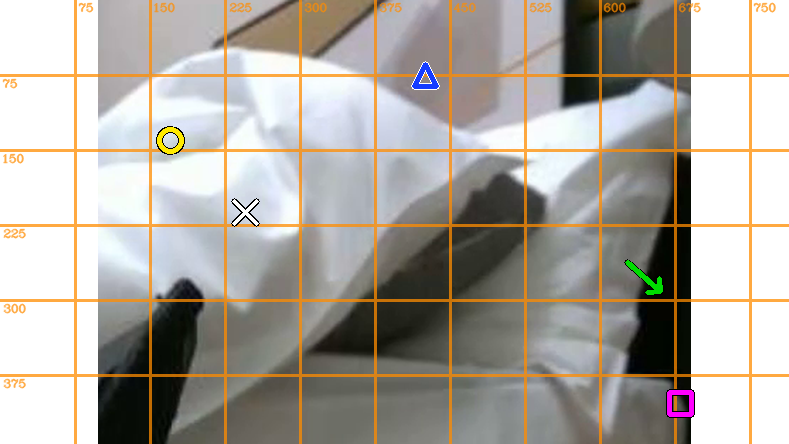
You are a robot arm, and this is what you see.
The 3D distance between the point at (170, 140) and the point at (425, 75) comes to 77.7 centimetres.
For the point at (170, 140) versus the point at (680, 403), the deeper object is the point at (680, 403).
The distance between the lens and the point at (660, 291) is 90.8 centimetres.
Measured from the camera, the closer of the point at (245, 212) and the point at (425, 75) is the point at (245, 212).
